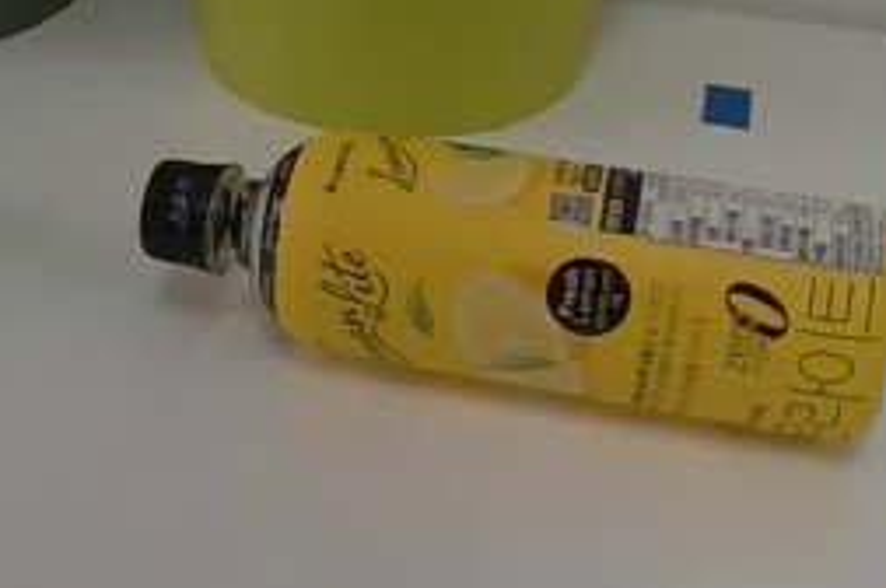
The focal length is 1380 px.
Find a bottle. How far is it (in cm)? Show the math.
Location: (593, 285)
Endpoints: (502, 383), (536, 158)
Span in the image = sqrt((536 - 502)^2 + (383 - 158)^2) = 228 px
Physical span ≈ 6.1 cm
Depth = focal length * physical span / span in the image = 1380 * 6.1 / 228 = 36.9 cm
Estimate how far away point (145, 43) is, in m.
0.576
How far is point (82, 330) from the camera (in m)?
0.402
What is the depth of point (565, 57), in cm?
54.3
